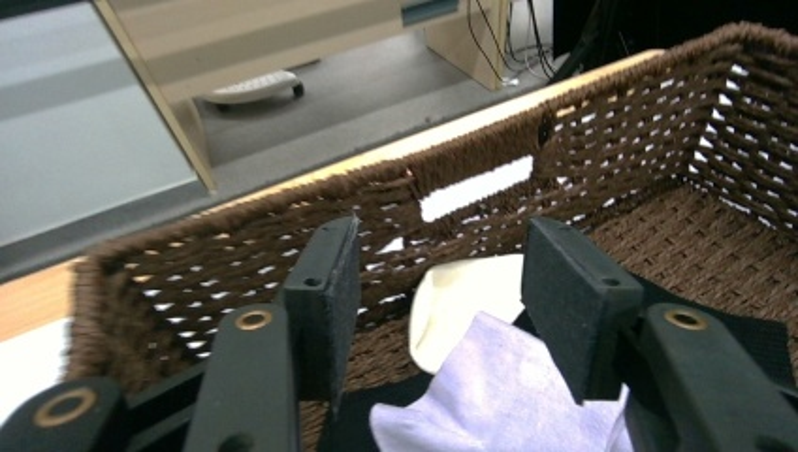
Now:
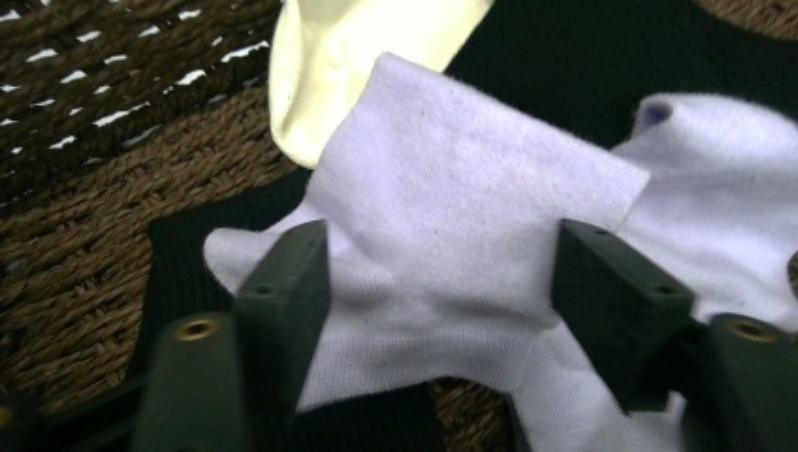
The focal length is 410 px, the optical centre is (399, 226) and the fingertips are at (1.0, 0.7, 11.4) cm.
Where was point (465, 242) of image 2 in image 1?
[526, 422]
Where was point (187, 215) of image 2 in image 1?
[349, 395]
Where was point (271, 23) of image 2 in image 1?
[414, 286]
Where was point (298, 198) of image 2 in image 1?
[423, 390]
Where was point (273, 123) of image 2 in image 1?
[412, 343]
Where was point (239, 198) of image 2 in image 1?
[382, 388]
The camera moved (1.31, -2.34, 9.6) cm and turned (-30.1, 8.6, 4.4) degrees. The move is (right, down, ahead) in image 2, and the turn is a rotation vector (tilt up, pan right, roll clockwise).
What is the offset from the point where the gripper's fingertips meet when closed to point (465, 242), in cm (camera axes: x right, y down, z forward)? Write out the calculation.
In image 1: (526, 422)
Lens distortion: small
Corrected for the turn = (526, 422) rotated by (30.1, -8.6, -4.4) degrees = (457, 184)
Parallax in y = 184 - 242 = -58 px
Pixels from centre = 184 - 226 = -42 px
Depth = (focal length · move down - pixels from centre · move ahead) / parallax = (410 · (-2.34) - (-42) · 9.6) / (-58) = (-959.4 - (-403.2)) / (-58) = -556.2 / (-58) = 9.6 cm
Right of the camera = (x - centre x) · depth / focal length = (465 - 399) · 9.6 / 410 = 1.5 cm
Down from the camera = (y - centre y) · depth / focal length = (242 - 226) · 9.6 / 410 = 0.4 cm
From the fingertips = (right, down, depth) - fingertips = (1.5, 0.4, 9.6) - (1.0, 0.7, 11.4) = (0.5, -0.3, -1.8) cm
Would closing now pinch that exact spot? yes
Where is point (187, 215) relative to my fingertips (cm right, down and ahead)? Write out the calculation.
In image 1: (349, 395)
Lens distortion: small
Corrected for the turn = (349, 395) rotated by (30.1, -8.6, -4.4) degrees = (294, 177)
Parallax in x = 294 - 187 = 107 px
Pixels from centre = 294 - 399 = -105 px
Depth = (focal length · move right - pixels from centre · move ahead) / parallax = (410 · 1.31 - (-105) · 9.6) / 107 = (537.1 - (-1008)) / 107 = 1545.1 / 107 = 14.4 cm
Right of the camera = (x - centre x) · depth / focal length = (187 - 399) · 14.4 / 410 = -7.4 cm
Down from the camera = (y - centre y) · depth / focal length = (215 - 226) · 14.4 / 410 = -0.4 cm
From the fingertips = (right, down, depth) - fingertips = (-7.4, -0.4, 14.4) - (1.0, 0.7, 11.4) = (-8.4, -1.1, 3.0) cm
Would closing now pinch that exact spot? no
